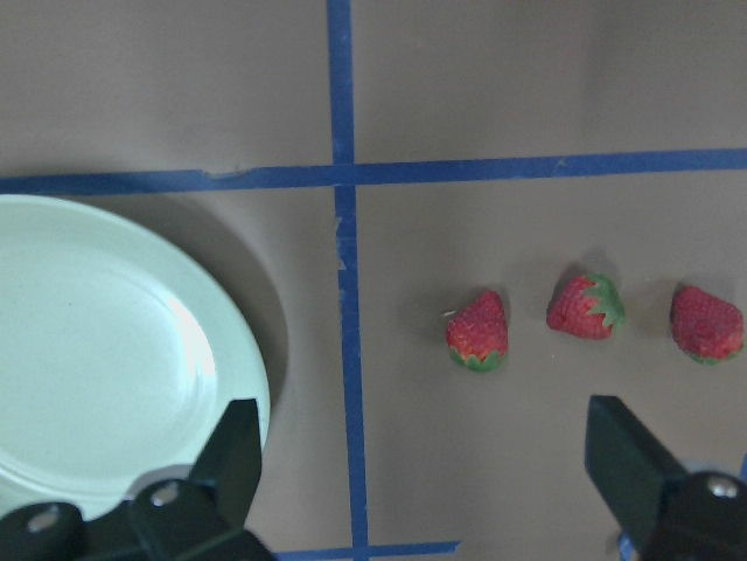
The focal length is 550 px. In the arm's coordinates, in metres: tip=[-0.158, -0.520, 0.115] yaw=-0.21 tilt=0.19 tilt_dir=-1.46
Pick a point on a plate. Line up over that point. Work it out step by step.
Plate: pixel (128, 350)
Spot straight below the gripper: (396, 268)
Gap right in the picture ≈ -0.133 m
Gap up in the picture ≈ -0.035 m
Picture right, in the arm's axes = (cos(yaw), sin(yaw)) = (cos(-0.21), sin(-0.21)) = (0.978, -0.208)
Picture up, in the arm's axes = (-sin(yaw), cos(yaw)) = (0.208, 0.978)
Move = gap right * picture right + gap up * picture up = -0.133 * (0.978, -0.208) + (-0.035) * (0.208, 0.978) = (-0.137, -0.007) m
Target = tip + move = (-0.158, -0.520) + (-0.137, -0.007) = (-0.295, -0.527) m
Length of the move = sqrt((-0.137)^2 + (-0.007)^2) = 0.137 m
Lined up to begin with (within 0.02 m)? 0.137 >= 0.02, so no
